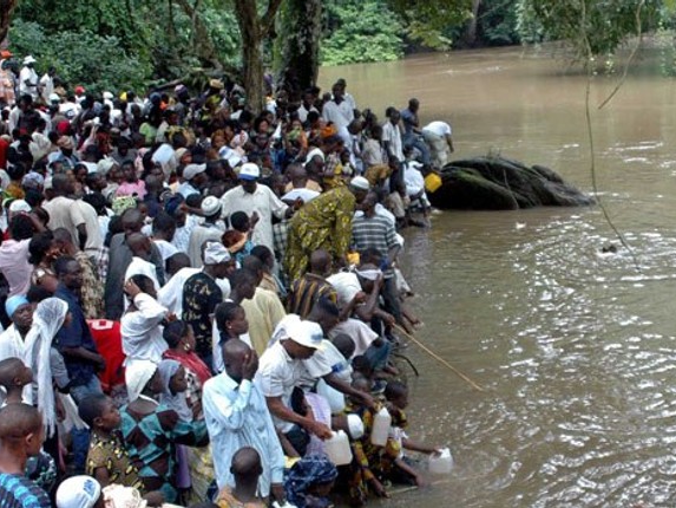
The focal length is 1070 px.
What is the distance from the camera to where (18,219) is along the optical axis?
7.34m

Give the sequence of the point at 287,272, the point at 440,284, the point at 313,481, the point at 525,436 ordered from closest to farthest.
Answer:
1. the point at 313,481
2. the point at 525,436
3. the point at 287,272
4. the point at 440,284

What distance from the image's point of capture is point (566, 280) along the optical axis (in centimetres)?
1170

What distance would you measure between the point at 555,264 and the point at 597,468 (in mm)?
5451

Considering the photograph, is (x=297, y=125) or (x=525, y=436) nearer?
(x=525, y=436)

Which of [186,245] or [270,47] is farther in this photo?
[270,47]

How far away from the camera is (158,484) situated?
17.5 feet

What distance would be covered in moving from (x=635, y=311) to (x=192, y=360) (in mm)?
5873

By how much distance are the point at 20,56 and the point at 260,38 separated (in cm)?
668

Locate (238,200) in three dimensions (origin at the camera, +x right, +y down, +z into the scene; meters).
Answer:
(-0.84, -0.46, 9.15)

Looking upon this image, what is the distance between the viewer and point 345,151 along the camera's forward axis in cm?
1295

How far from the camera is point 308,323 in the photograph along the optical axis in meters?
5.78

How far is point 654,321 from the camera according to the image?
10.1 metres

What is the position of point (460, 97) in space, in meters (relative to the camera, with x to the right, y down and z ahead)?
(3.67, -4.68, 31.97)

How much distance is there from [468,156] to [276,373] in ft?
51.4

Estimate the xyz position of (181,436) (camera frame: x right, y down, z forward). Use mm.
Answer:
(-777, 903, 5335)

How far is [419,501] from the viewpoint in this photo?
21.7 ft

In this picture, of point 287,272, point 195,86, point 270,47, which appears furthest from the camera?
point 270,47

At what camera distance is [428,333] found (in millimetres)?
10135

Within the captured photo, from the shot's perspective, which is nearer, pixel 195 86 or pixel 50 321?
pixel 50 321

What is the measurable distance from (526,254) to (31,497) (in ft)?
32.3

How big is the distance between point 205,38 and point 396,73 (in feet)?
70.3

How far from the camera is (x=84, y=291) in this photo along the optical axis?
285 inches
